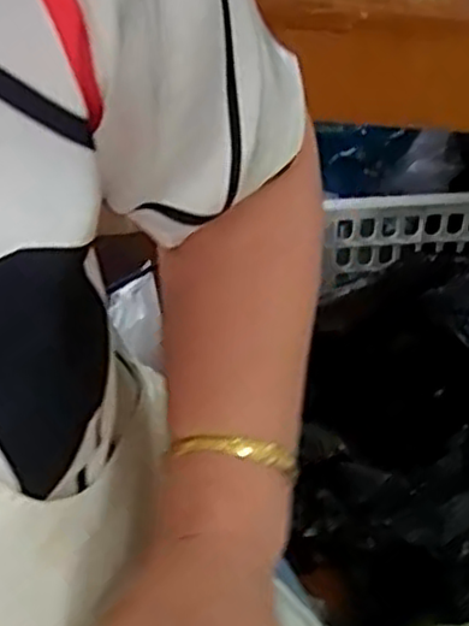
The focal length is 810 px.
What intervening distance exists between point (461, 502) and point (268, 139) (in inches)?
15.77

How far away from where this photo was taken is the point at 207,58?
0.297 meters

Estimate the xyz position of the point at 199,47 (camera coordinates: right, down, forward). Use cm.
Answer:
(-1.2, -9.2, 29.0)

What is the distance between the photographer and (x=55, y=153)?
0.711ft

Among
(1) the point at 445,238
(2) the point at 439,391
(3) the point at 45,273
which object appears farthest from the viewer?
(1) the point at 445,238

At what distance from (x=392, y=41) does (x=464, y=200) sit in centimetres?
33.2

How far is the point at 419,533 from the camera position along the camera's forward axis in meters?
0.627

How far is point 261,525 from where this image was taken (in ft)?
1.100

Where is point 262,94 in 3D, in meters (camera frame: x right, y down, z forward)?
(0.012, -0.087, 0.330)

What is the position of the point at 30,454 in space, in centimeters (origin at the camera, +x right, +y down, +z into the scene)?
(-6.0, 4.2, 24.1)

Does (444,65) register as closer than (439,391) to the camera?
Yes

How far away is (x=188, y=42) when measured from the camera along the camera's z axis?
0.934ft

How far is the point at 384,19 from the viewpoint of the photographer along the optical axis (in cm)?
59.2

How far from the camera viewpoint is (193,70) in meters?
0.294

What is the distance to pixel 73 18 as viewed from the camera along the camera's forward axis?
0.680ft

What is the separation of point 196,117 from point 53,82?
0.105 metres

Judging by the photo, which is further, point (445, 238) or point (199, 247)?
point (445, 238)

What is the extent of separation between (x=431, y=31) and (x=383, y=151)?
14.00 inches

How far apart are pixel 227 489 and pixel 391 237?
0.669m

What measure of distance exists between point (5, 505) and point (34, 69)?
0.124 m

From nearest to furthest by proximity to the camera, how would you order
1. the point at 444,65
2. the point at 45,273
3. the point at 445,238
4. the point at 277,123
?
the point at 45,273 → the point at 277,123 → the point at 444,65 → the point at 445,238

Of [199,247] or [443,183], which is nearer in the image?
[199,247]

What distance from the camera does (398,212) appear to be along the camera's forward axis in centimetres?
93.5
